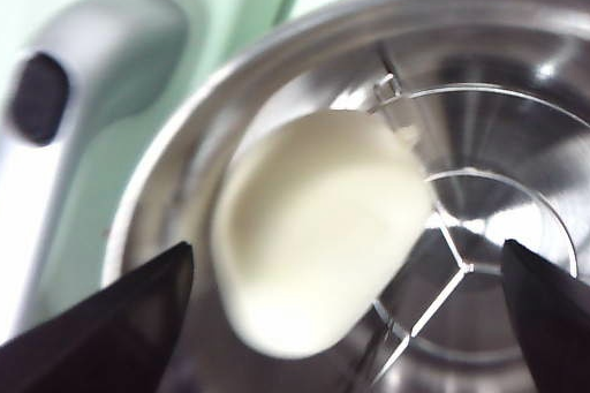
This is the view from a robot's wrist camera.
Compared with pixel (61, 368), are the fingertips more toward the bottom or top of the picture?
The fingertips are nearer the top of the picture than pixel (61, 368).
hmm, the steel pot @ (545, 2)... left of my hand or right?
I'm going with right.
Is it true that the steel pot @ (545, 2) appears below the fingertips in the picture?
No.
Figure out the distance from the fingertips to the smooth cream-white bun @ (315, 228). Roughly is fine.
My estimate: 0.01 metres.
